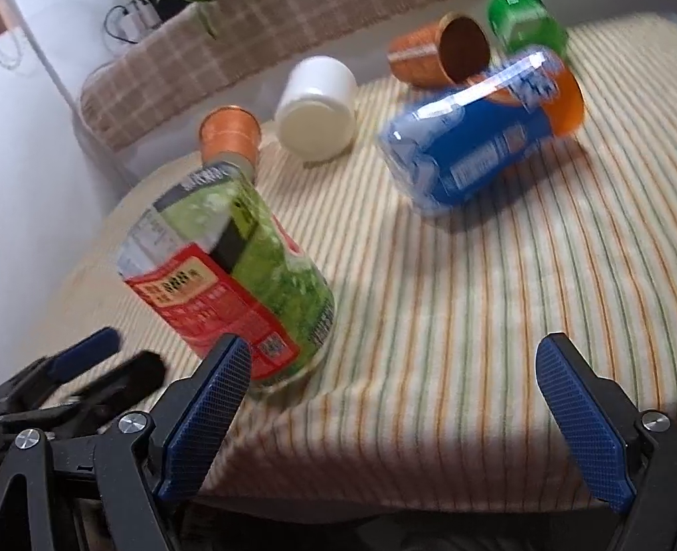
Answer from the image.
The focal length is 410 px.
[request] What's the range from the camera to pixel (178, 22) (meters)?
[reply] 0.456 m
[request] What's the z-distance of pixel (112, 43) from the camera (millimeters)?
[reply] 654 mm
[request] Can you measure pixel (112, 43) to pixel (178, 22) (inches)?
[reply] 13.4 in
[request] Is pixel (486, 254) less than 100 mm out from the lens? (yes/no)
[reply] no
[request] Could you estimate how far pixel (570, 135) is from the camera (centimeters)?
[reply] 23.3 cm
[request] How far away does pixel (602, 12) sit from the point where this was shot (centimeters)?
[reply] 33.8 cm
